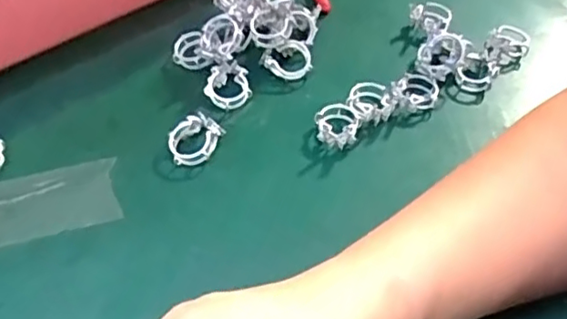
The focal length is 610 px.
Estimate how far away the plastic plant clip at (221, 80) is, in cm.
37.5
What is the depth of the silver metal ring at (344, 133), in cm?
36.1
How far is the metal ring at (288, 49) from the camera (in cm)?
38.8
